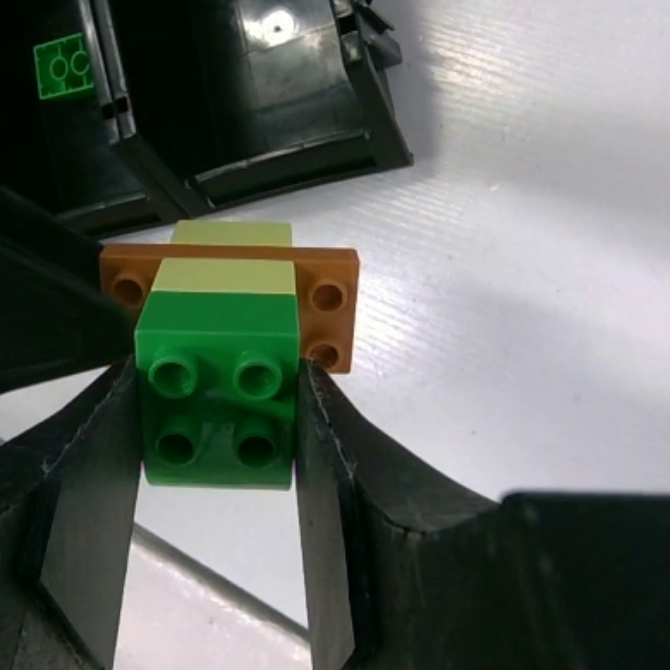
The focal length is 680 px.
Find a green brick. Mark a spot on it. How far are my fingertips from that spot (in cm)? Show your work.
Where the fingertips would meet: at (219, 372), depth ≈ 14.9 cm
Green brick: at (217, 353), depth ≈ 13.4 cm
Forward = object depth - fingertip depth = 13.4 - 14.9 = -1.5 cm
Right of the fingertips ≈ 0.0 cm
Down from the fingertips ≈ -0.6 cm
Straight-line distance = sqrt(forward^2 + right^2 + down^2) = sqrt((-1.5)^2 + 0.0^2 + (-0.6)^2) = 1.6 cm
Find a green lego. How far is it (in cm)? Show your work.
Position in the image: (64, 73)
Opposite edges: (57, 41), (67, 96)
Size in pixels = sqrt((67 - 57)^2 + (96 - 41)^2) = 56 px
True size ≈ 3.3 cm
Depth = focal length * true size / size in pixels = 680 * 3.3 / 56 = 40.1 cm
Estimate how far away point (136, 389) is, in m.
0.132
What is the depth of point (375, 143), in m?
0.299
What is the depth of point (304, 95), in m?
0.353
